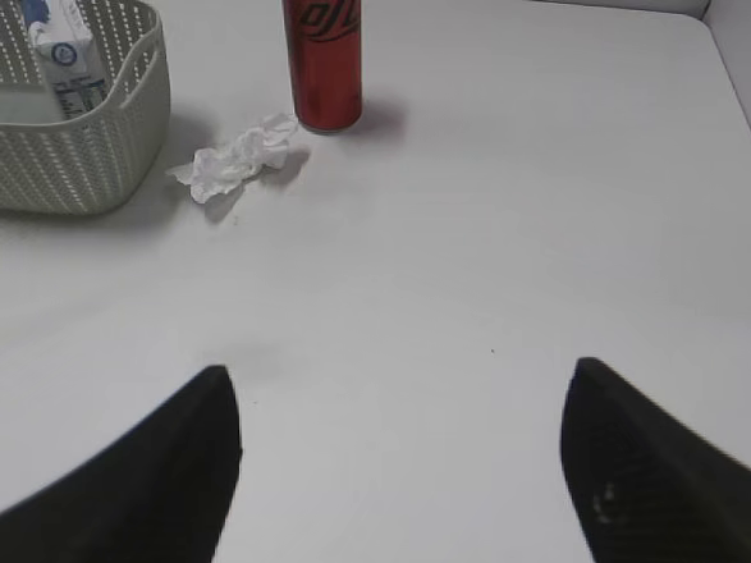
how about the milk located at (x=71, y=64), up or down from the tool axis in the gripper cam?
Up
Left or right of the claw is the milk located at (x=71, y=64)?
Left
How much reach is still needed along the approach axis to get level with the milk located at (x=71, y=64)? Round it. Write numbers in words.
Thirty-five centimetres
